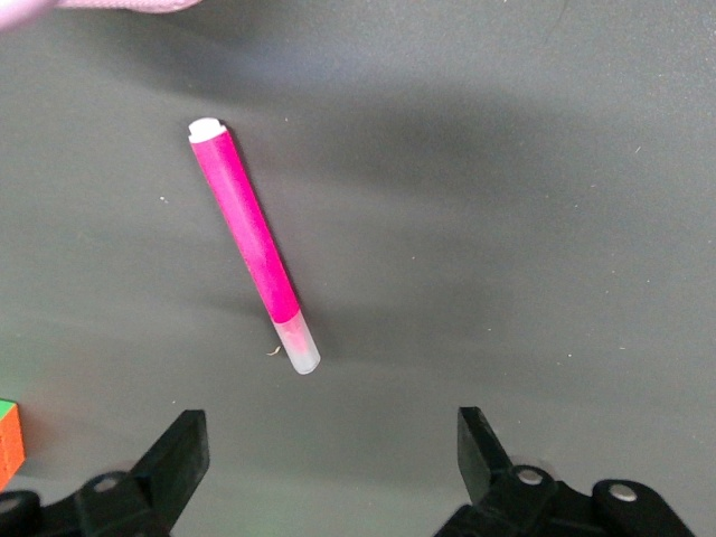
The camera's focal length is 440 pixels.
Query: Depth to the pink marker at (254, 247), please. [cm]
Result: 19cm
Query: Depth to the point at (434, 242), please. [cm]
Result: 20cm
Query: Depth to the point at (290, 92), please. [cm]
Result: 17cm
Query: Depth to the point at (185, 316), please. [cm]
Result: 23cm
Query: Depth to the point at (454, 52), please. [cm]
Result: 16cm
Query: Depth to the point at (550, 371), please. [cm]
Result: 25cm
